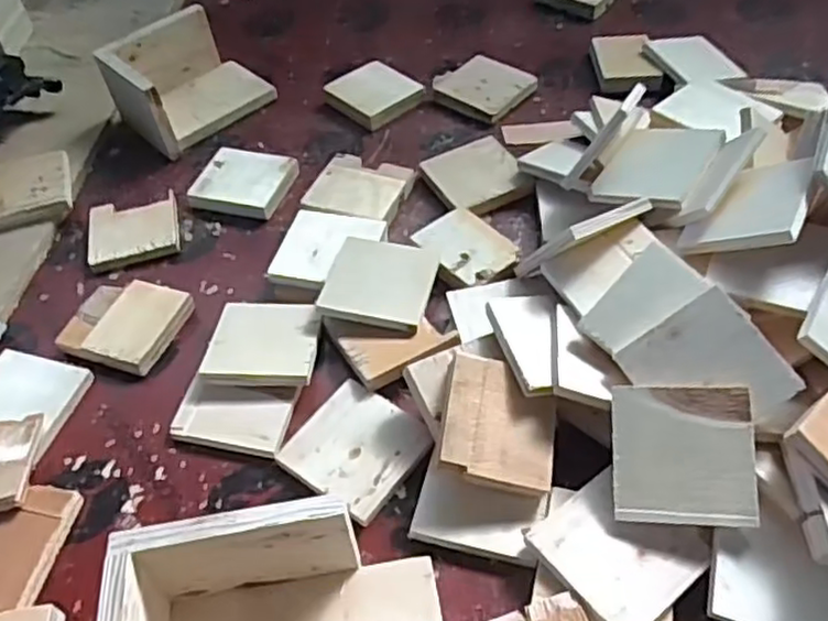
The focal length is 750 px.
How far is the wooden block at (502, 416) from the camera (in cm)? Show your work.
Edge pixels: (497, 360), (497, 486)
Actual span: about 9.0 cm
Span in pixels = 486 - 360 = 126 px
Distance from the camera = focal length * actual span / span in pixels = 750 * 9.0 / 126 = 53.6 cm
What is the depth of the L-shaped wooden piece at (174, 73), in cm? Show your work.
Edge pixels: (134, 130), (242, 66)
Actual span: about 14.7 cm
Span in pixels = sqrt((242 - 134)^2 + (130 - 66)^2) = 126 px
Distance from the camera = focal length * actual span / span in pixels = 750 * 14.7 / 126 = 87.5 cm
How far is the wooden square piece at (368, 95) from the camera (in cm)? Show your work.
Edge pixels: (323, 87), (425, 94)
Actual span: about 12.0 cm
Span in pixels = sqrt((425 - 323)^2 + (94 - 87)^2) = 102 px
Distance from the camera = focal length * actual span / span in pixels = 750 * 12.0 / 102 = 88.2 cm
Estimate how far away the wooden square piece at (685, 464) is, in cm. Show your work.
Edge pixels: (612, 456), (755, 456)
Actual span: about 9.6 cm
Span in pixels = 755 - 612 = 143 px
Distance from the camera = focal length * actual span / span in pixels = 750 * 9.6 / 143 = 50.3 cm
